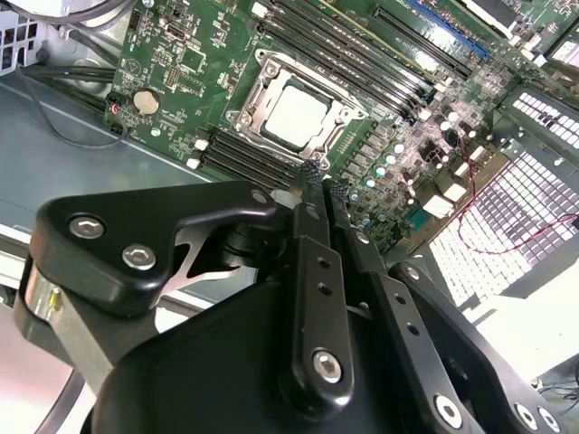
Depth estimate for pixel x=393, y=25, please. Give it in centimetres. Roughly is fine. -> 26
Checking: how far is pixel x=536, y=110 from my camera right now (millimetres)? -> 258
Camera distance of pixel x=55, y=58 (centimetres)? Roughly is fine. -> 30
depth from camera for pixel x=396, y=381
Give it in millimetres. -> 70
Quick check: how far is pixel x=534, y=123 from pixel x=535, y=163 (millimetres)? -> 29
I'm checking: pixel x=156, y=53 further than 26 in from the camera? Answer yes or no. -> No
